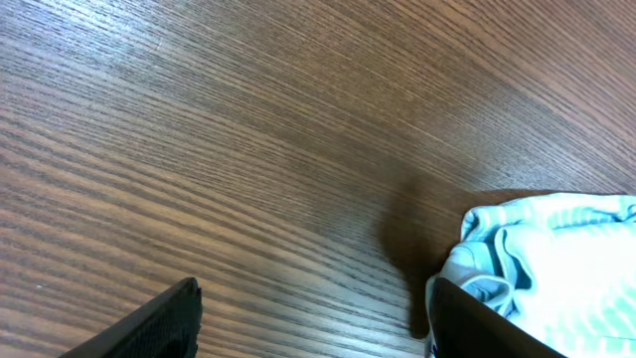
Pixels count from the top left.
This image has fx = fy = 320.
the spot at (506, 269) depth estimate: 7.4 inches.
nearer the camera, the spot at (82, 248) or the spot at (598, 173): The spot at (82, 248).
camera-to-spot at (131, 243) distance: 6.0 inches.
the spot at (452, 259)/the spot at (165, 274) closer to camera: The spot at (165, 274).
estimated depth of the spot at (261, 168): 6.3 inches.
